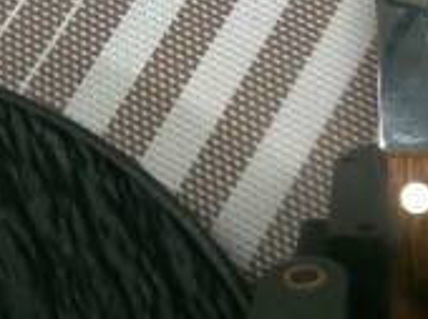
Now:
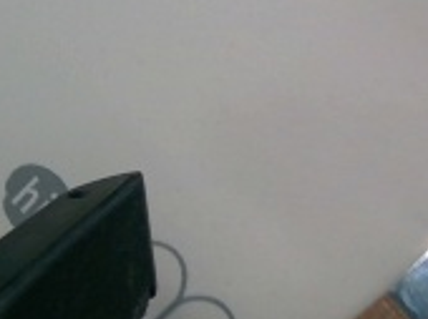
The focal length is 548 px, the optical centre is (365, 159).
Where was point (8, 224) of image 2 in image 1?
out of view
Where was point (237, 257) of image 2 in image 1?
out of view
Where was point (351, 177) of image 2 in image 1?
out of view
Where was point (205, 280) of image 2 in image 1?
out of view
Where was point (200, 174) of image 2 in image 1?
out of view
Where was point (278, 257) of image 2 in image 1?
out of view
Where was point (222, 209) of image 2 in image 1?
out of view
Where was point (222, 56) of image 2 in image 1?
out of view
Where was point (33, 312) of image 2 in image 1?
on the gripper
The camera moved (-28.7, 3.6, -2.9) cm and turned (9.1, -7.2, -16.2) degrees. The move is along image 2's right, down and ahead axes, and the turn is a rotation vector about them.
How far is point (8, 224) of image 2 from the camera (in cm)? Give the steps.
Same point in image 1: out of view, so can't triangulate
Estimated depth ≈ 16.1 cm
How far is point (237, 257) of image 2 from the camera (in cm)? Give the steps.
Same point in image 1: out of view, so can't triangulate
Estimated depth ≈ 15.4 cm
